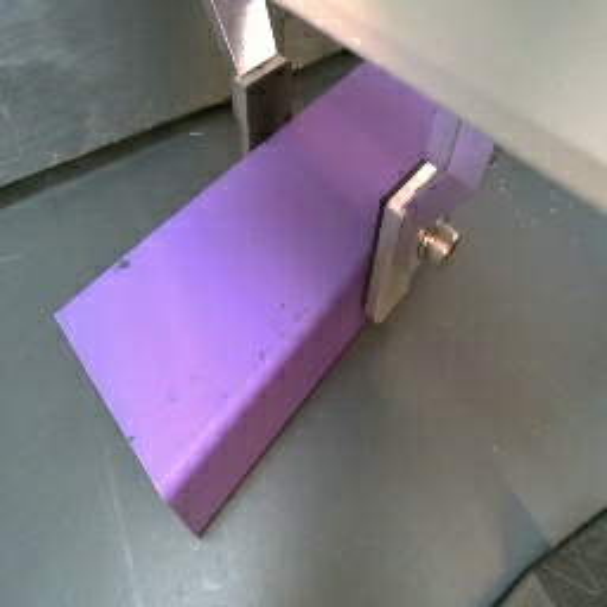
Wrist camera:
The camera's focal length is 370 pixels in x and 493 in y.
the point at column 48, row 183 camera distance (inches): 7
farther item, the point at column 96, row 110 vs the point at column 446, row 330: point at column 96, row 110
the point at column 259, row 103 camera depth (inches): 6
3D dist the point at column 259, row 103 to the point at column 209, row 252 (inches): 2
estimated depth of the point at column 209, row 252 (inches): 5
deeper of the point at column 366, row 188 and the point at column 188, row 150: point at column 188, row 150
